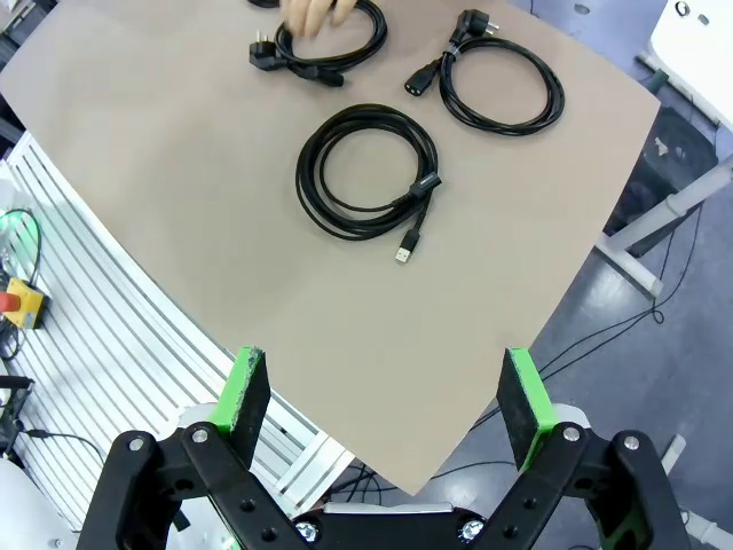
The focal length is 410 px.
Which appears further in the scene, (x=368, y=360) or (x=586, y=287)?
(x=586, y=287)

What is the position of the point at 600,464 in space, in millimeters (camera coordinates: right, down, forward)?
(60, 47, 88)

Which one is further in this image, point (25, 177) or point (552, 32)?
point (25, 177)

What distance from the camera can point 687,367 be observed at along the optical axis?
45.45 inches

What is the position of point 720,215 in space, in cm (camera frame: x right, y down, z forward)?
(143.0, -27.0, 122.7)

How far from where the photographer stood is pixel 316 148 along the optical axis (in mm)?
448

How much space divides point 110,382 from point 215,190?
1.289 ft

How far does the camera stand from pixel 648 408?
1151mm

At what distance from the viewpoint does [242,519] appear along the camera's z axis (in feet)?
0.229

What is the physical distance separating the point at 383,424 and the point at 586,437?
32.9 cm

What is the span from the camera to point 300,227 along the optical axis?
445 mm

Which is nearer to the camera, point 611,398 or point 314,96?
point 314,96

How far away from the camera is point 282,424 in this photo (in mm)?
553

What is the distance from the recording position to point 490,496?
1.182 metres

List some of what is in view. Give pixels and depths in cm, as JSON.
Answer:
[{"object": "yellow box", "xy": [13, 304], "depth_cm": 55.4}]

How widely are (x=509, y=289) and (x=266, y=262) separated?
0.852 feet

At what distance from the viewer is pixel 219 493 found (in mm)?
76

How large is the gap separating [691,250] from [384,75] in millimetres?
1417
